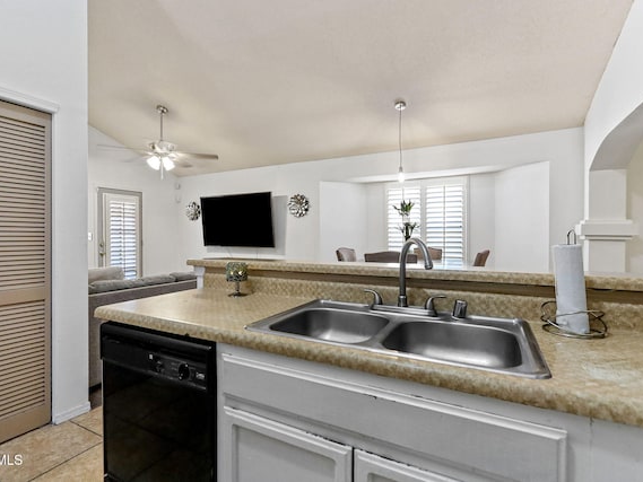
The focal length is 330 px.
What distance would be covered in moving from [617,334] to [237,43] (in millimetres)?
3489

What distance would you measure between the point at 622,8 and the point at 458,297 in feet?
8.89

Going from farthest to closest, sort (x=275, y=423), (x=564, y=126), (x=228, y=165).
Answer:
(x=228, y=165), (x=564, y=126), (x=275, y=423)

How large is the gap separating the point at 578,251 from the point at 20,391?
9.28ft

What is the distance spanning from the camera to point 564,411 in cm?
68

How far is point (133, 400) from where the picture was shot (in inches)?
48.7

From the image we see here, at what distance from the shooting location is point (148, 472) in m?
1.21

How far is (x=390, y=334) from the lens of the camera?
1126 millimetres

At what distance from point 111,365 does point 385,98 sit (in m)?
3.53

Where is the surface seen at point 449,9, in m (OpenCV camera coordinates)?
(0.97, -1.78, 2.62)

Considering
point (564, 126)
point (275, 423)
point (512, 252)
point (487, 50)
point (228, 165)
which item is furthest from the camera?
point (228, 165)

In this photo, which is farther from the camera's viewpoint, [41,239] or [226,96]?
[226,96]

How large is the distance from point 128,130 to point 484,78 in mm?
5049

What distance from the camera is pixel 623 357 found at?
0.89 metres

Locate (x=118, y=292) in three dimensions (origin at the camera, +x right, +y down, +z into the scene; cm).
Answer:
(-160, 41, 255)

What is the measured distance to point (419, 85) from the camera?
344 centimetres

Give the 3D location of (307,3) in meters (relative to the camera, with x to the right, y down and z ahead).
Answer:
(-0.11, -1.92, 2.70)

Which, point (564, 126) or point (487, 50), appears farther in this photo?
point (564, 126)

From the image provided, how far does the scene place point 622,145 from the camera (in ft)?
9.45

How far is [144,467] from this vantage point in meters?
1.22

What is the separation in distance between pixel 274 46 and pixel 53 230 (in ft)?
8.05

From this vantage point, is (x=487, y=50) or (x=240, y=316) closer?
(x=240, y=316)

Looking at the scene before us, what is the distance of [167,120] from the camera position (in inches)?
187
